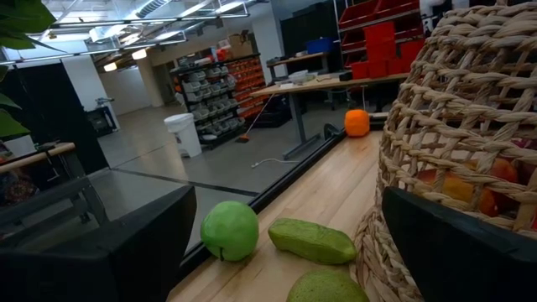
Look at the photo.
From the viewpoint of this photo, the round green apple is 357 millimetres away.
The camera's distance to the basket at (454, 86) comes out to 181 millimetres.
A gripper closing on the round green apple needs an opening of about 78 millimetres.
